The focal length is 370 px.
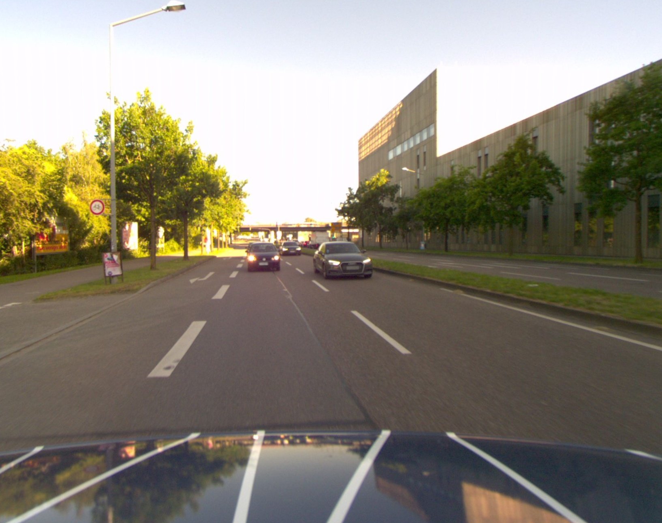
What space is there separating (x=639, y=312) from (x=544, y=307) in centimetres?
130

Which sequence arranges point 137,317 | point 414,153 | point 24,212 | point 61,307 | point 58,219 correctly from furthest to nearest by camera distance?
point 414,153 → point 58,219 → point 24,212 → point 61,307 → point 137,317

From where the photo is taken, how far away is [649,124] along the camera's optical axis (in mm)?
23903

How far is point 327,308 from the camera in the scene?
8.89m

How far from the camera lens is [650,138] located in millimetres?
21539

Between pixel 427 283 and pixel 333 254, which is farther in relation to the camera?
pixel 333 254

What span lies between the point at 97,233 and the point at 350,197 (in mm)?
51844

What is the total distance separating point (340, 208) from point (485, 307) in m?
70.4

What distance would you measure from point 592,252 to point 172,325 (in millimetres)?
36771

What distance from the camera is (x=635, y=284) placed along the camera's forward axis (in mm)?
14432

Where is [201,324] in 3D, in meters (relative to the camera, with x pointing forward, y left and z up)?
(7.24, 2.69, -1.29)

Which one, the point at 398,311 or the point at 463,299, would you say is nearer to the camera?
the point at 398,311

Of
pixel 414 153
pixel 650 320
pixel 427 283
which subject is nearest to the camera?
pixel 650 320

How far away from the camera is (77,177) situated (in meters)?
36.4

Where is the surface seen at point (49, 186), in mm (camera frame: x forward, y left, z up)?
(18732, 16436, 4343)

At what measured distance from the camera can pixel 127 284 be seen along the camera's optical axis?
1309 centimetres

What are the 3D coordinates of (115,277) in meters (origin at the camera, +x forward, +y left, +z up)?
(12.34, 7.94, -0.61)

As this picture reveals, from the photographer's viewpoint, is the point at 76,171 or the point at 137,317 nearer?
the point at 137,317

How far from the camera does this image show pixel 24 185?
1498cm

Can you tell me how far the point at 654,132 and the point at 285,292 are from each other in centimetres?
2462

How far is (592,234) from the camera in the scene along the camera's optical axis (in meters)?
34.8

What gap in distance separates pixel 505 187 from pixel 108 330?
3098 cm

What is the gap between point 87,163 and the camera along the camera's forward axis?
36339 mm
